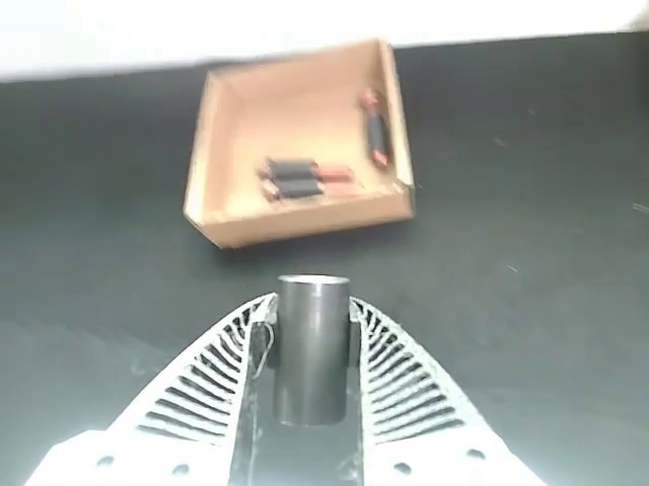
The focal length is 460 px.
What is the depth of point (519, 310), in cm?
28.1
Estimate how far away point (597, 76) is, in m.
0.34
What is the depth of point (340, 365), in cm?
12.2
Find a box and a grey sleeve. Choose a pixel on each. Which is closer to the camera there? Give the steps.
Box: pixel (275, 112), depth ≈ 43.4 cm
Grey sleeve: pixel (312, 354), depth ≈ 11.9 cm
Compare the depths: 11.9 < 43.4
Closer to the camera: grey sleeve
